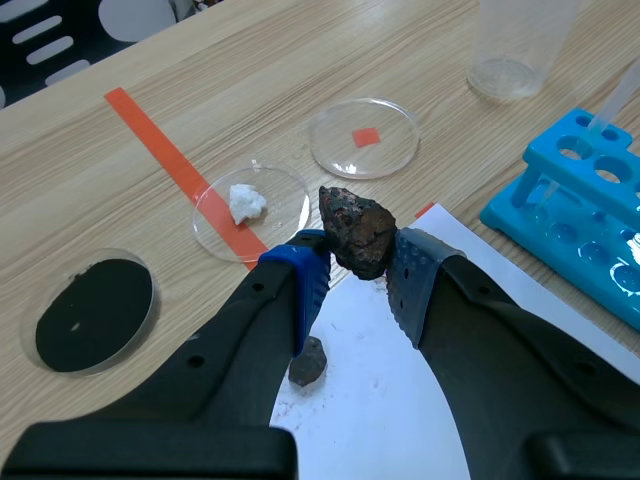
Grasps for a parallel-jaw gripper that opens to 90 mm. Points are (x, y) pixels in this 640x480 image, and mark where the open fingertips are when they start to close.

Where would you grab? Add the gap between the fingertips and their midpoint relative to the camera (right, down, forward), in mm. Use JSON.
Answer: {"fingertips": [[219, 210], [280, 205]], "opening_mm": 47, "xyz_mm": [-56, -30, 298]}

